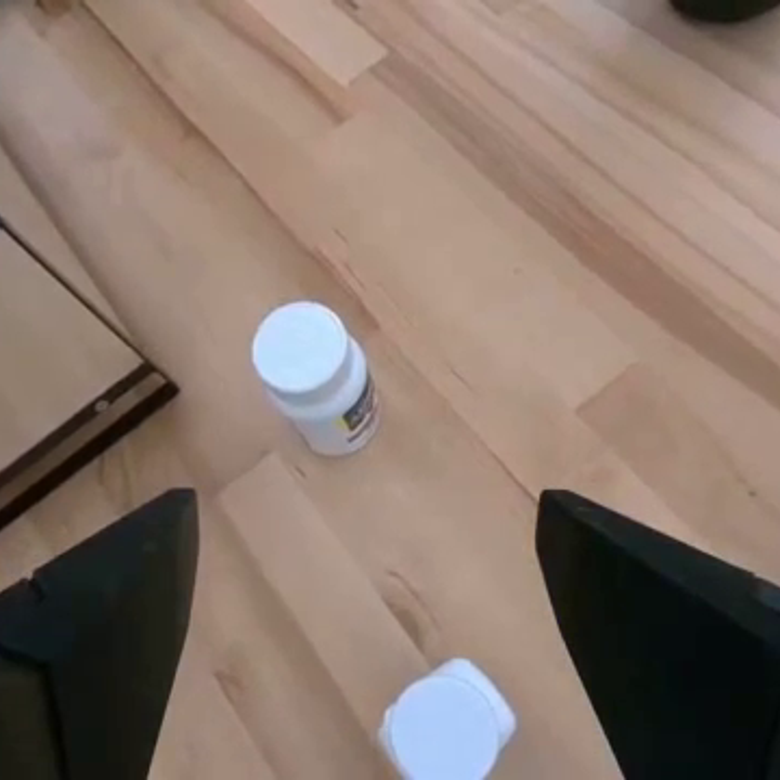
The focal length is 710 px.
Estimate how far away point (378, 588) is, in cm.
35.9
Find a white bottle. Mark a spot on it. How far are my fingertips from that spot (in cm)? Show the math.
Where the fingertips would meet: at (376, 518), depth: about 10.9 cm
White bottle: at (306, 354), depth: about 30.9 cm
Forward = object depth - fingertip depth = 30.9 - 10.9 = 20.0 cm
Right of the fingertips: about -1.1 cm
Down from the fingertips: about -3.8 cm
Distance = sqrt(forward^2 + right^2 + down^2) = sqrt(20.0^2 + (-1.1)^2 + (-3.8)^2) = 20.4 cm
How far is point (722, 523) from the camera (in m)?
0.34
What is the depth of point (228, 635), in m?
0.37
